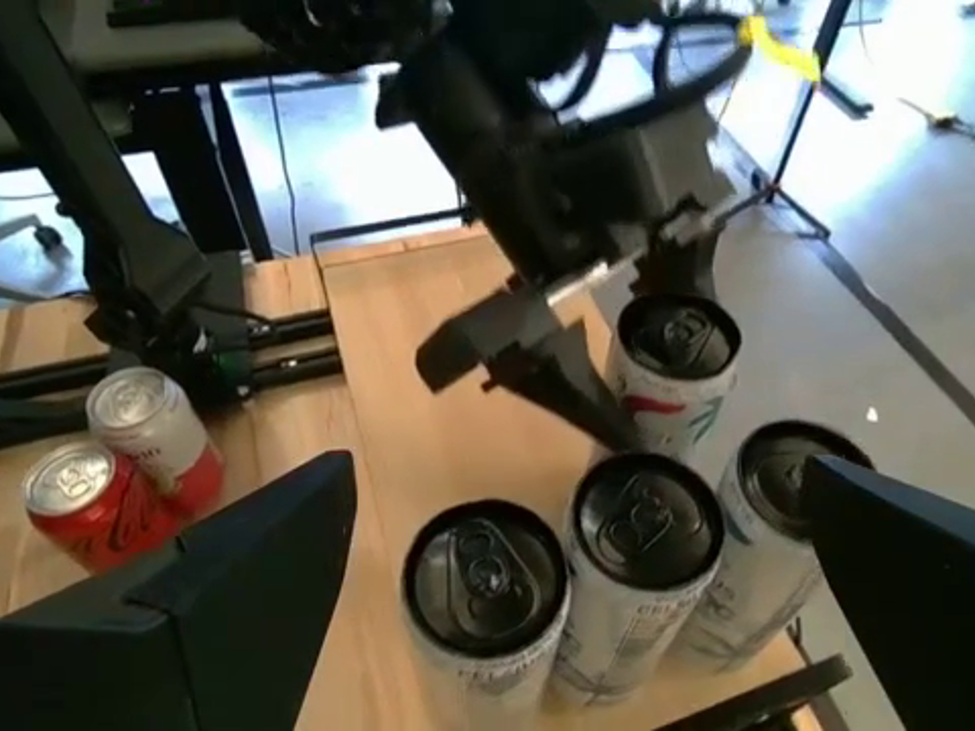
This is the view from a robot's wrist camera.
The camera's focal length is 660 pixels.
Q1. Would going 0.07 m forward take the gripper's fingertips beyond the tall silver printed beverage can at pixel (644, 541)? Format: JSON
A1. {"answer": false}

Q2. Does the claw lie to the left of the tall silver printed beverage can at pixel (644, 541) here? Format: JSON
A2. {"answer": true}

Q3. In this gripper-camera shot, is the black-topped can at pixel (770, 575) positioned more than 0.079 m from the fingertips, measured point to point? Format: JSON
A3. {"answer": true}

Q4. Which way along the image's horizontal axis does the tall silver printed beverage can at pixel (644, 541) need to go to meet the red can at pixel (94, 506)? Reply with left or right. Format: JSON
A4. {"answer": "left"}

